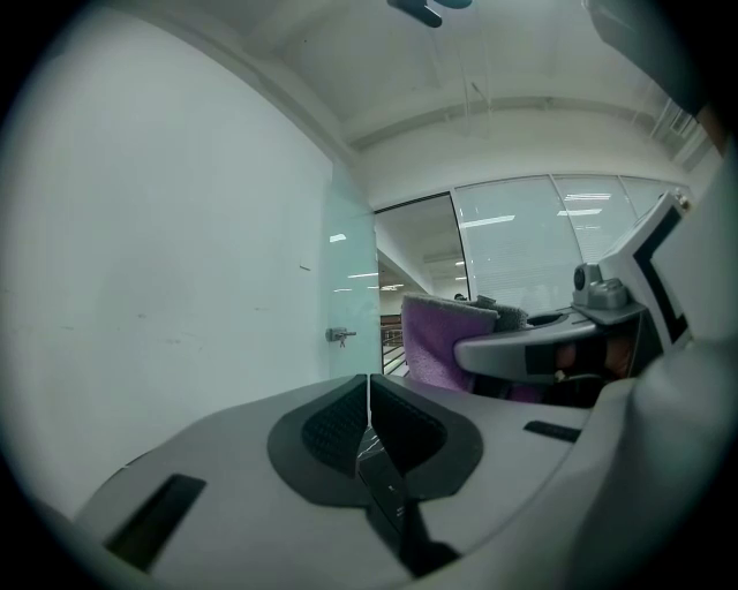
How far does the camera sit from the spot at <400, 256>? Roughly is fine. Tell me briefly. Answer: 266 cm, roughly.
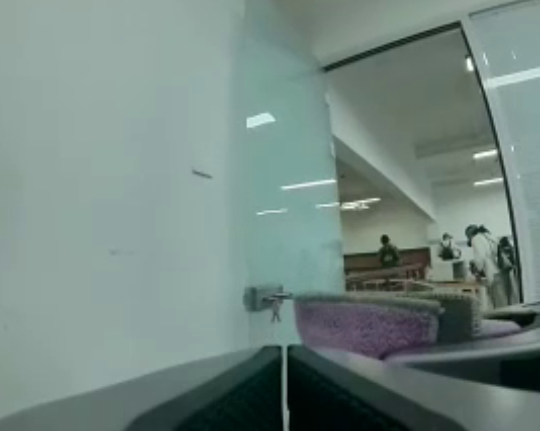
How far does the camera sit from the spot at <92, 94>? Roughly is fine. Tell me briefly. Answer: 70 cm, roughly.
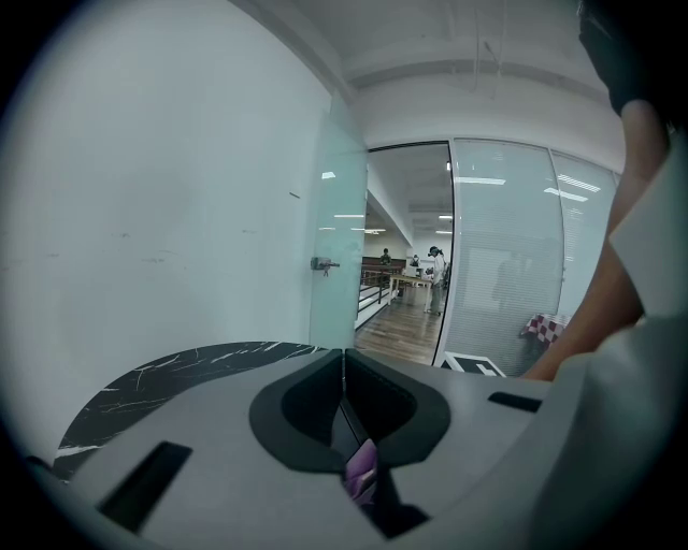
How far does the camera sit from the spot at <439, 178>? Roughly is fine. Tell me briefly. Answer: 178 cm, roughly.
